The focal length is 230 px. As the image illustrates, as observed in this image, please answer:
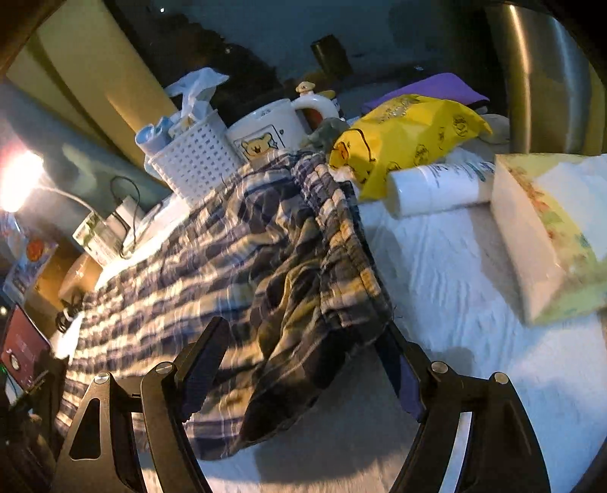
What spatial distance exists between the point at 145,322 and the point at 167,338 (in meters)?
0.061

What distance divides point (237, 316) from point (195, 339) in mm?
39

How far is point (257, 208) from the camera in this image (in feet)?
0.524

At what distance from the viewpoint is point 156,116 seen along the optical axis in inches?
10.09

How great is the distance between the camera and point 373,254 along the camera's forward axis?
15.4 cm

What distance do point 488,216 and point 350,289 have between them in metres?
0.127

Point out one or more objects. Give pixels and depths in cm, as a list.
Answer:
- yellow bag (406, 137): 14.4 cm
- pants (235, 258): 17.0 cm

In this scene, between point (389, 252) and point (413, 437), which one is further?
point (389, 252)

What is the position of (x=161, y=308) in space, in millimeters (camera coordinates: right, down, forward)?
(-133, 48, 192)

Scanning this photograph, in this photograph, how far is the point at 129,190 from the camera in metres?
0.339

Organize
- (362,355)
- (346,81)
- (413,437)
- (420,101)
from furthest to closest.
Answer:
(346,81), (420,101), (362,355), (413,437)

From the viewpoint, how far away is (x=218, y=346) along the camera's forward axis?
97mm

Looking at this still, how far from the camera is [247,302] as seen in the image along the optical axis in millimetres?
146

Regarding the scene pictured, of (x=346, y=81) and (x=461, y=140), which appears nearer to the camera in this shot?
(x=461, y=140)

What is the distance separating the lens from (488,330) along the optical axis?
0.091m

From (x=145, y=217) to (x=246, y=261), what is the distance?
341 mm

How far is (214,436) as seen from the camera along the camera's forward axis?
0.318 feet

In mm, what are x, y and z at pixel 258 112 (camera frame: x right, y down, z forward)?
(-64, -215, 294)
